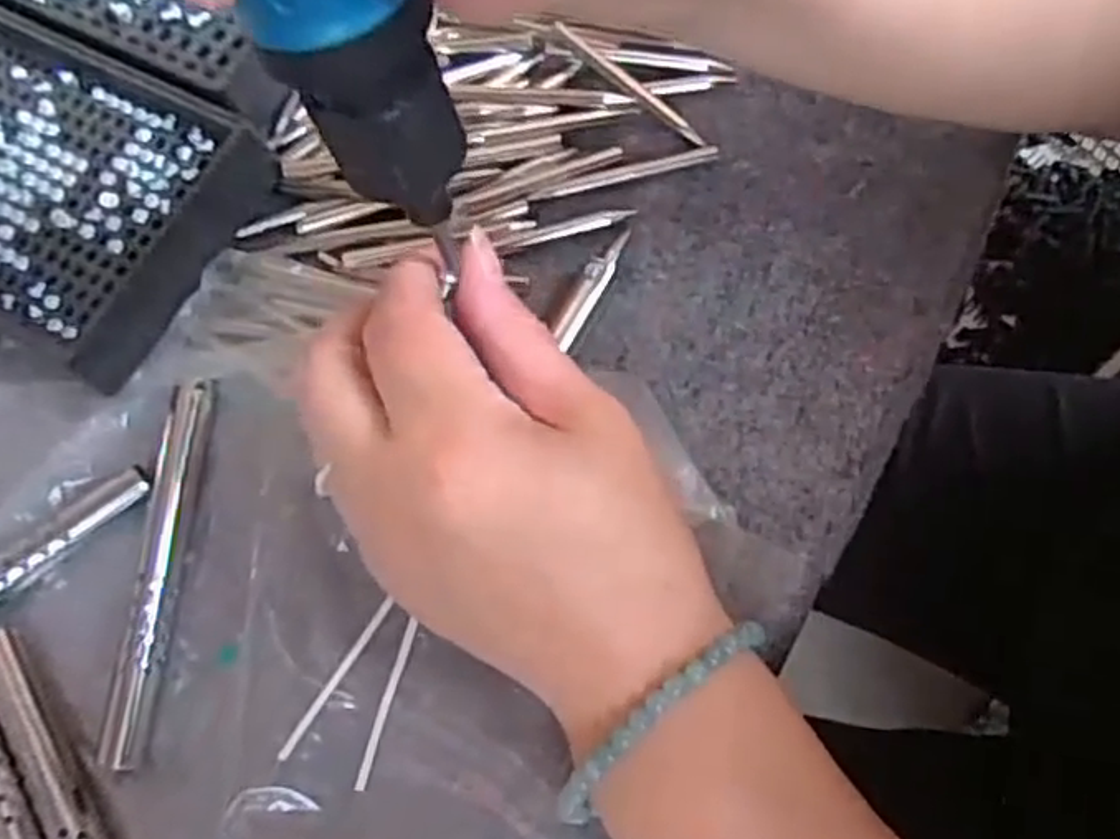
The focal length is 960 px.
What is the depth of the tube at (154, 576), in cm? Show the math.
Endpoints: (193, 383), (120, 773)
Real size: about 11.0 cm
Size in pixels = sqrt((193 - 120)^2 + (773 - 383)^2) = 397 px
Depth = focal length * real size / size in pixels = 960 * 11.0 / 397 = 26.6 cm
